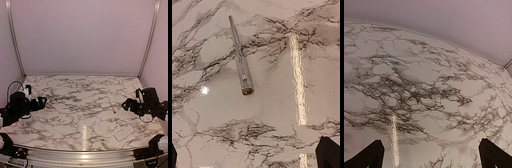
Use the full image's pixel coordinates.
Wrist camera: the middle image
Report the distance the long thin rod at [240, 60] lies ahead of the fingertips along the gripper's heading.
152 mm

